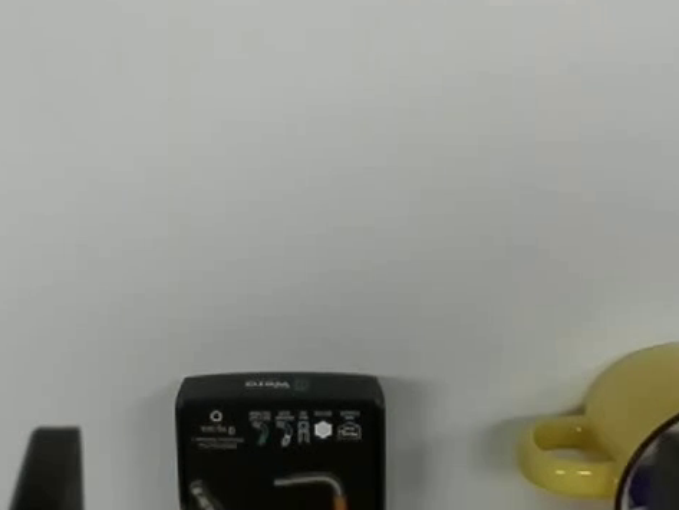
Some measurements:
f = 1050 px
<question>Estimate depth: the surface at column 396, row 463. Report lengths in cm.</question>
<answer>52.5 centimetres</answer>
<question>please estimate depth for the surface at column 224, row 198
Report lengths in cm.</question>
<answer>49.1 centimetres</answer>
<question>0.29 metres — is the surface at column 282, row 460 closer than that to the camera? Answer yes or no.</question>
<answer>No</answer>
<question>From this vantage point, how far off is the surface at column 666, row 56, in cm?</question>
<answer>48.4 centimetres</answer>
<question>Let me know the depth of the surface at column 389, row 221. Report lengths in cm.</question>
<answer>49.6 centimetres</answer>
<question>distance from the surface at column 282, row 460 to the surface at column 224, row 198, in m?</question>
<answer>0.125 metres</answer>
